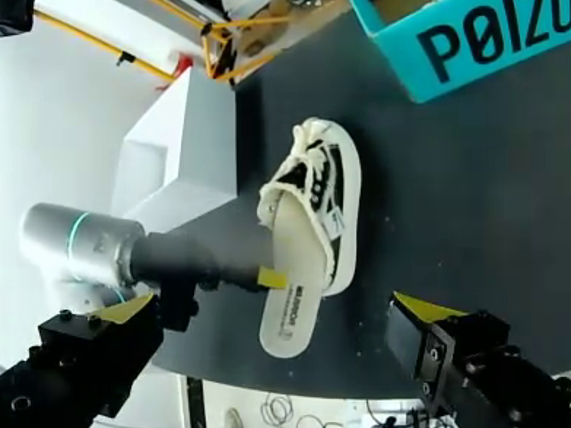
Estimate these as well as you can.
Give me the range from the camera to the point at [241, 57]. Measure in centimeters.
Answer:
206.6 cm
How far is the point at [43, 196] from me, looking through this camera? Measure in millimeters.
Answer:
1291 mm
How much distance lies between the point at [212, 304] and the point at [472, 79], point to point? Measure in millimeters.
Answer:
603 mm
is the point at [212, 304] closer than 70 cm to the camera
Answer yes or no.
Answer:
yes
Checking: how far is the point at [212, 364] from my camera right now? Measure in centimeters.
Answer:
56.1 cm
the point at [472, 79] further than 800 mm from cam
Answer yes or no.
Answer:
no
